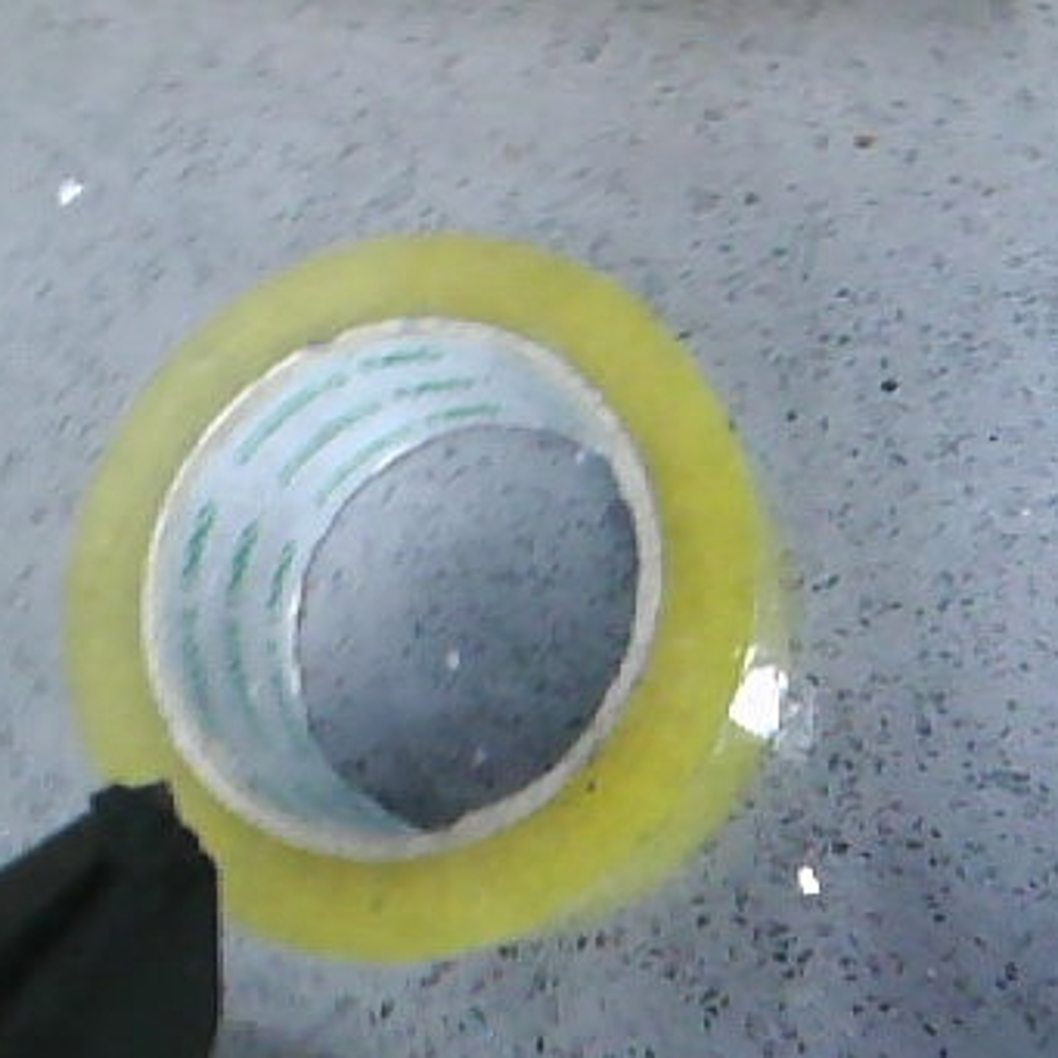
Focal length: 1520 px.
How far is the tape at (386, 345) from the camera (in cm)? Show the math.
Actual size ≈ 11.1 cm
Opposite edges: (73, 682), (765, 509)
Size in the image = √((765 - 73)² + (682 - 509)²) = 713 px
Depth = focal length · actual size / size in the image = 1520 · 11.1 / 713 = 23.7 cm
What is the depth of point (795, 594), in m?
0.27
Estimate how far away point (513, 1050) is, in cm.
26.0
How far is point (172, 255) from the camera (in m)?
0.31
